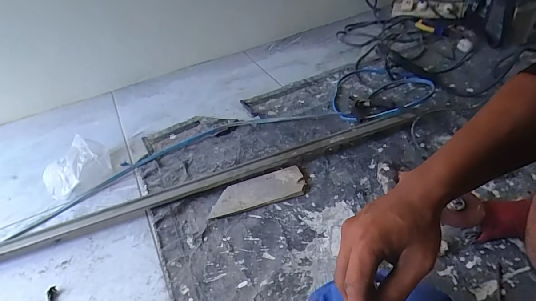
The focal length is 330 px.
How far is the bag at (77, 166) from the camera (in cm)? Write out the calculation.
Endpoints: (102, 143), (53, 198)
Actual size: about 18.0 cm
Size in the image = sqrt((102 - 53)^2 + (198 - 143)^2) = 74 px
Depth = focal length * actual size / size in the image = 330 * 18.0 / 74 = 80.3 cm
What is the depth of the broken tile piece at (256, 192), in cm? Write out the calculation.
Endpoints: (211, 209), (306, 182)
Actual size: about 21.6 cm
Size in the image = sqrt((306 - 211)^2 + (209 - 182)^2) = 99 px
Depth = focal length * actual size / size in the image = 330 * 21.6 / 99 = 72.0 cm
